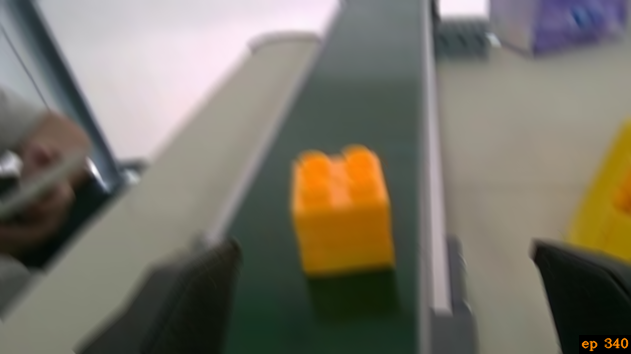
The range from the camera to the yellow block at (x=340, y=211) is 15 cm.
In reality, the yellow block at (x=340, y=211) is 3 cm wide.
